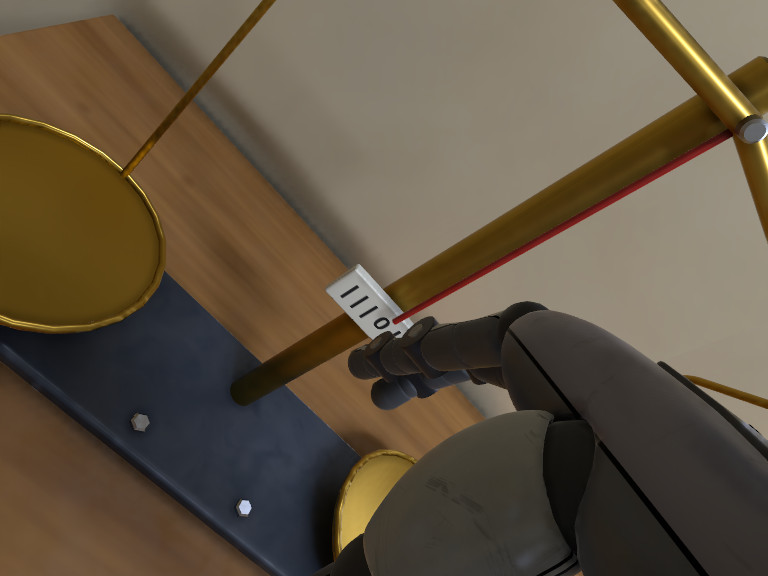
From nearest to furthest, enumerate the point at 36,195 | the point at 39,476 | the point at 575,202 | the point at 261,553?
the point at 575,202, the point at 39,476, the point at 36,195, the point at 261,553

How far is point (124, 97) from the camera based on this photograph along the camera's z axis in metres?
0.52

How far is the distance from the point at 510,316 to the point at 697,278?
21.59 inches

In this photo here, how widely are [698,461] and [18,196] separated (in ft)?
1.33

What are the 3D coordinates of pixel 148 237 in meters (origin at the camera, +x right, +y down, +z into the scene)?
(-0.182, -0.039, 0.408)

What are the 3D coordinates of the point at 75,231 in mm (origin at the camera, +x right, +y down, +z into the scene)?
(-214, -39, 365)

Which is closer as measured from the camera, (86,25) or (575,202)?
(575,202)

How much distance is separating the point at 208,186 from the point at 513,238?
37.2 cm

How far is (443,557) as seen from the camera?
0.249 feet

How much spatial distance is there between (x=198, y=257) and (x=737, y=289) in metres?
0.56

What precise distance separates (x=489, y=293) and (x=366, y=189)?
19.7 cm

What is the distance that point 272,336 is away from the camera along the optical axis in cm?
52.2

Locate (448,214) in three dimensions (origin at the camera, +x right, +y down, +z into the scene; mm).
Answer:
(74, -85, 607)

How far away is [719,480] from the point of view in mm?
60

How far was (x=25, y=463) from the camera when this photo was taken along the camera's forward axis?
323mm

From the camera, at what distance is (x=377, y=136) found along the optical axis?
57.8 cm

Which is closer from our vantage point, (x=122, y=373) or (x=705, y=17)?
(x=122, y=373)

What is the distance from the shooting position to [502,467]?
0.07 metres

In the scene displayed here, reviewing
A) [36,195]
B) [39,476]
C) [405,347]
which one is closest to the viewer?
[405,347]

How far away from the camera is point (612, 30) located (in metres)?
0.47

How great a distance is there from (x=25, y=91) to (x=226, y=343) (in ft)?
0.88

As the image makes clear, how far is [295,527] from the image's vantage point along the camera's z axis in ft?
1.40

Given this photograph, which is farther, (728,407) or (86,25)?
(728,407)
